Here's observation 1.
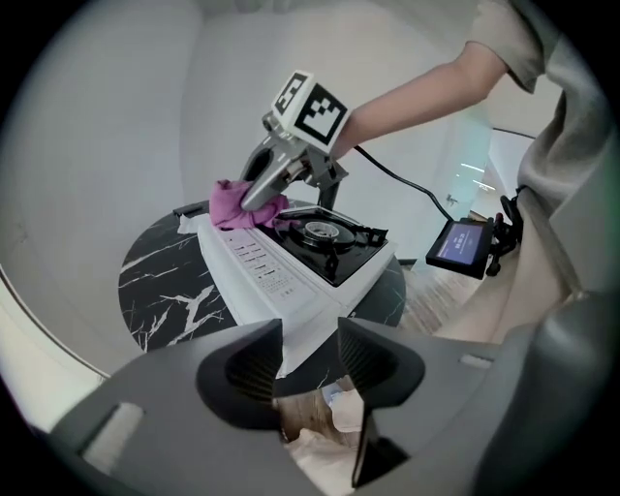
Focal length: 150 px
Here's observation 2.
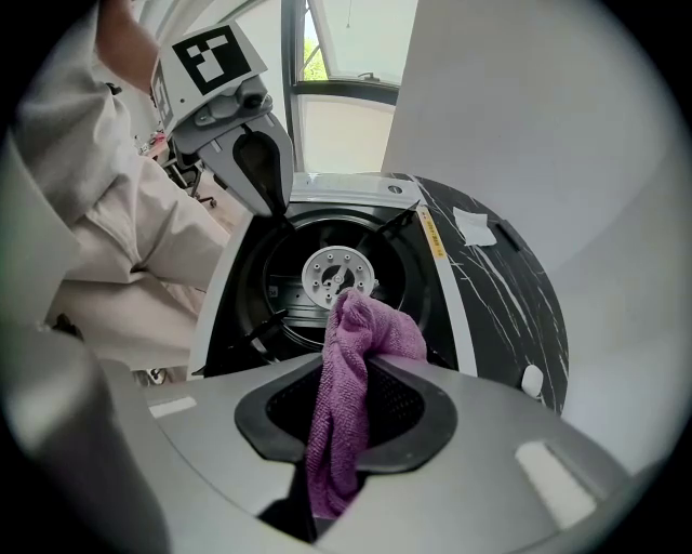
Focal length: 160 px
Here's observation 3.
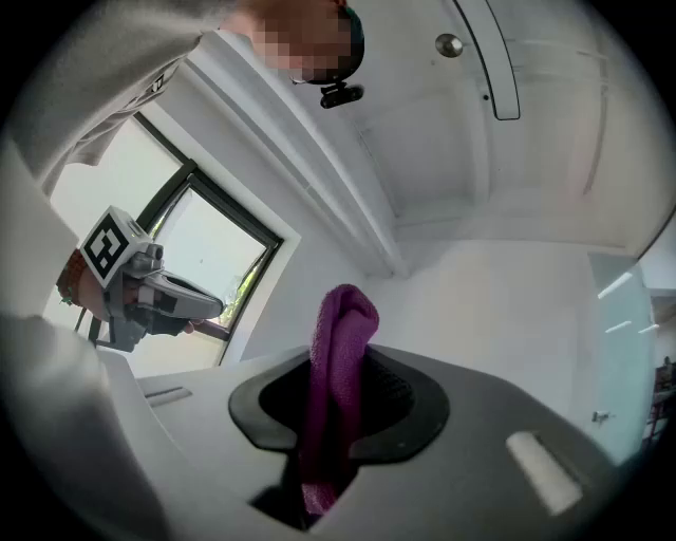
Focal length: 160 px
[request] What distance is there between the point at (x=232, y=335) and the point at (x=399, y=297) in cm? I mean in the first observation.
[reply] 31.8 cm
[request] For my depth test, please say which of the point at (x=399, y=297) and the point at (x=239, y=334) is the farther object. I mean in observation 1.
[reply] the point at (x=399, y=297)
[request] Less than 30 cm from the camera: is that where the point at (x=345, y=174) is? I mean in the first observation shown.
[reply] yes
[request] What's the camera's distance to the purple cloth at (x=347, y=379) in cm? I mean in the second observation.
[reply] 8.1 cm
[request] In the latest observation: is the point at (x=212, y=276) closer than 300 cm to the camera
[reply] yes
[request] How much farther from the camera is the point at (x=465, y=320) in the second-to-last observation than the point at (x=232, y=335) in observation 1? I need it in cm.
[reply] 5.8 cm
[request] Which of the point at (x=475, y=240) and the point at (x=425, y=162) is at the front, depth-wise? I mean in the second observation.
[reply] the point at (x=475, y=240)
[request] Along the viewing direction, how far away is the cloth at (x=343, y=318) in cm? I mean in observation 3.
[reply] 10.0 cm
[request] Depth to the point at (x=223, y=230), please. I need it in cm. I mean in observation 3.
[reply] 103.7 cm
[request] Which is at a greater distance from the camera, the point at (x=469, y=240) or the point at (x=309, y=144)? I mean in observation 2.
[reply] the point at (x=309, y=144)
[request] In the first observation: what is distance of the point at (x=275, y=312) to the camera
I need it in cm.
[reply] 11.9 cm
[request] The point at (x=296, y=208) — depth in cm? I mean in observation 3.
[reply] 110.6 cm
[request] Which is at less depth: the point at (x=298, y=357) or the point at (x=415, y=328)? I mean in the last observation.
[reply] the point at (x=298, y=357)
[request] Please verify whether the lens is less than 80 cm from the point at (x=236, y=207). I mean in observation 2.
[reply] no
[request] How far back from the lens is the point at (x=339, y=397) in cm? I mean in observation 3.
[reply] 7.3 cm
